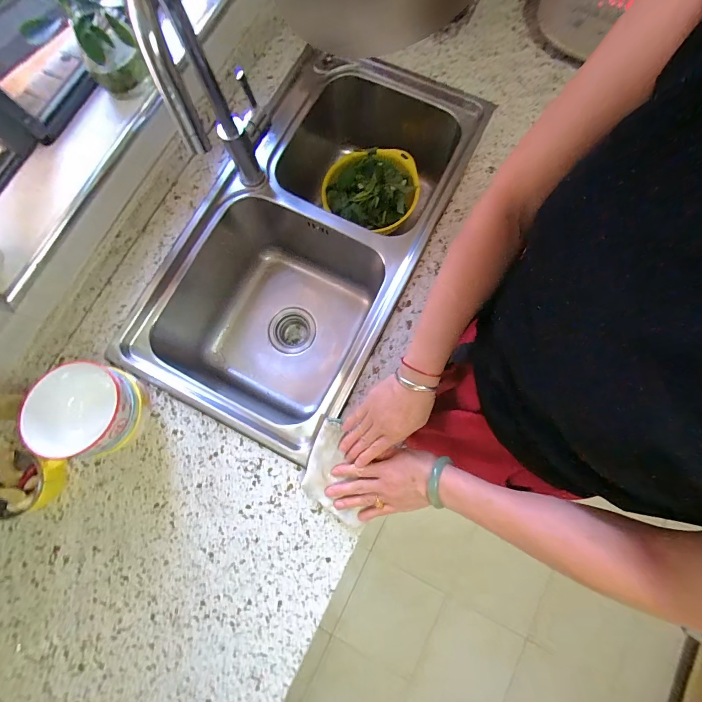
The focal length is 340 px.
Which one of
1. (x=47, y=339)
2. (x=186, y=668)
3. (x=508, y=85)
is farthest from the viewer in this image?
(x=508, y=85)

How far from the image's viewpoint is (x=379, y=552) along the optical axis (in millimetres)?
1220

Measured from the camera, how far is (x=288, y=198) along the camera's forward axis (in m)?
0.635

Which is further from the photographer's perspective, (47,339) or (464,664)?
(464,664)

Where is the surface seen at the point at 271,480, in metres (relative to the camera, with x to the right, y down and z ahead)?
(-0.124, 0.201, 0.524)

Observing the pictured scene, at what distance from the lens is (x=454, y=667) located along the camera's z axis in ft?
3.856

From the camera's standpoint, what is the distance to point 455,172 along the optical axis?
625mm

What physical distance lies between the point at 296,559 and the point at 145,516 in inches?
9.56

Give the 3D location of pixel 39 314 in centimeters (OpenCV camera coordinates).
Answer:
(-48.9, -5.7, 52.9)

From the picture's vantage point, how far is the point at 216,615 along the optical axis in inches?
19.34

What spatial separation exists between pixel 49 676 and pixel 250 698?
292 millimetres

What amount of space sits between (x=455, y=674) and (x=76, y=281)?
160.8 cm

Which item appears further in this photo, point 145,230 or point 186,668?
point 145,230

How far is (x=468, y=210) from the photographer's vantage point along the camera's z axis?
1.988ft

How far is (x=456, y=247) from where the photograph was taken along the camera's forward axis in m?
0.359

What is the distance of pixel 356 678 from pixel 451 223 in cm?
151.3

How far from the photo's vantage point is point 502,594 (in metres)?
1.186

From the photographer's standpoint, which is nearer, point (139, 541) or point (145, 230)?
point (139, 541)

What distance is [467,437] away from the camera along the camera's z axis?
51.5 cm

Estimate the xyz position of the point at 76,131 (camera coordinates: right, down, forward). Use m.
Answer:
(-0.425, -0.339, 0.519)

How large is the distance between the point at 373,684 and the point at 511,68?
5.948 ft

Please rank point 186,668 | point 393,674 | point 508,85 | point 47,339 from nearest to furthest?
point 186,668 < point 47,339 < point 508,85 < point 393,674

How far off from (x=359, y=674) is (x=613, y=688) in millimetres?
855
